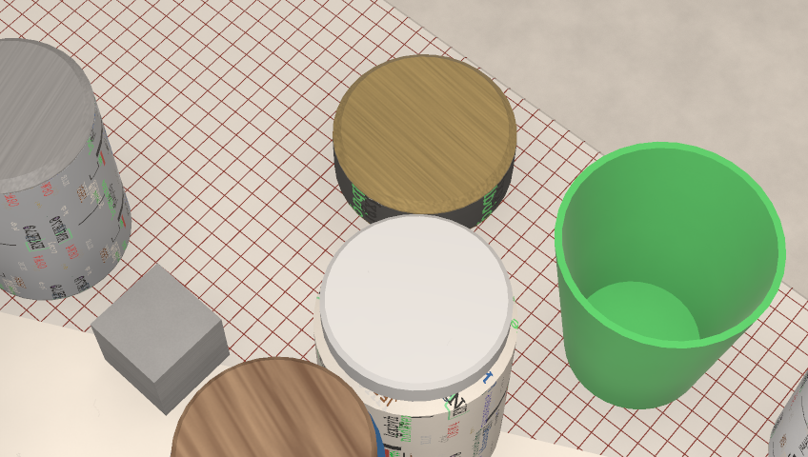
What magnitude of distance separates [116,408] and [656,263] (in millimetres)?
249

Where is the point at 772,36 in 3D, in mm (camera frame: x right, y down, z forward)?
(385, -201, 1656)

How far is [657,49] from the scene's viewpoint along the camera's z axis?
5.406ft

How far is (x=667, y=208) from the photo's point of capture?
67.5cm

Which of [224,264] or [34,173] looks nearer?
[34,173]

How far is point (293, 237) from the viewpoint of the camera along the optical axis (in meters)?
0.737

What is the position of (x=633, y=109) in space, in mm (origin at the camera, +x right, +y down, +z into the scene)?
(234, -121, 1614)

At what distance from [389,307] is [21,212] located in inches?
6.55

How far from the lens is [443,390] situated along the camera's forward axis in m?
0.571

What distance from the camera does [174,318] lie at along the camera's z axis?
26.55 inches

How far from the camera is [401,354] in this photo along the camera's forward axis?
571 mm

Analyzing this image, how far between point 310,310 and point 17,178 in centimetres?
15.6

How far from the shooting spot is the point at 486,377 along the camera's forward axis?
1.920ft

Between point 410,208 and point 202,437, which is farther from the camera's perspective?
point 410,208

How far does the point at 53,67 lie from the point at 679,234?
0.902 ft

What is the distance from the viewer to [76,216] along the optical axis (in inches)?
26.20

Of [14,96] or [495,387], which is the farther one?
[14,96]

